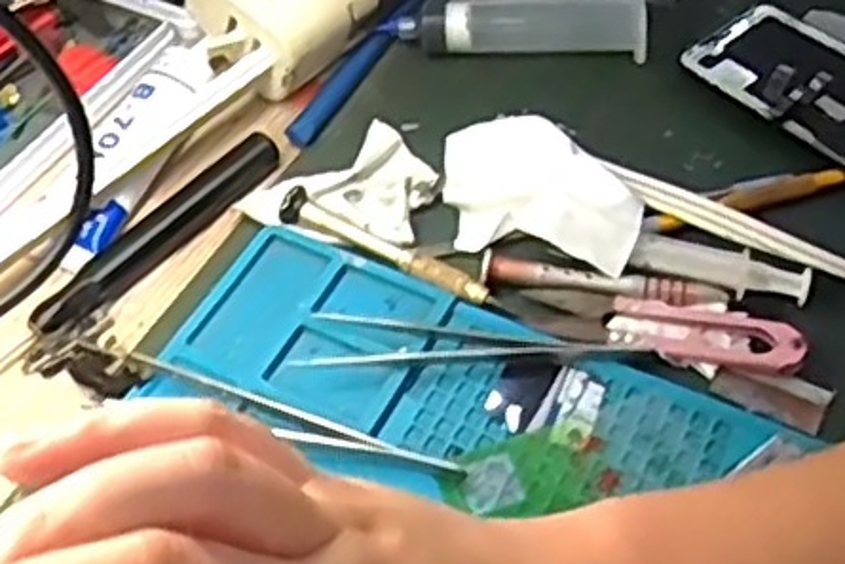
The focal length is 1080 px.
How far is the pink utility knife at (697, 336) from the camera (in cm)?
40.3
